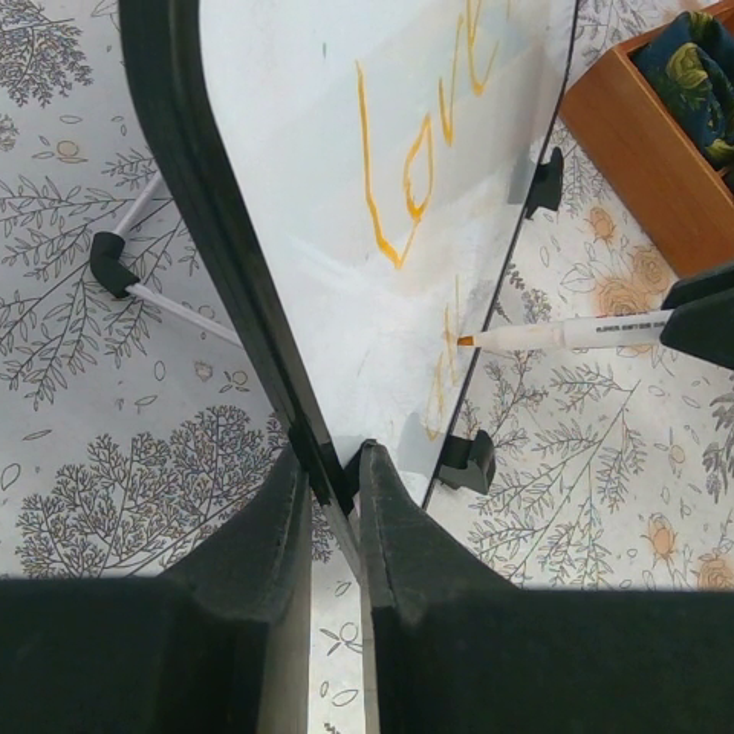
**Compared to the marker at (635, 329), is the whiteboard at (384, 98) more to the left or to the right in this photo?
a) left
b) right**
a) left

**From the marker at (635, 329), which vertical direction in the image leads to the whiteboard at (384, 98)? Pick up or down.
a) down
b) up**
b) up

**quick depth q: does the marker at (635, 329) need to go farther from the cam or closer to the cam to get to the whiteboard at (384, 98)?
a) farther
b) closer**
b) closer

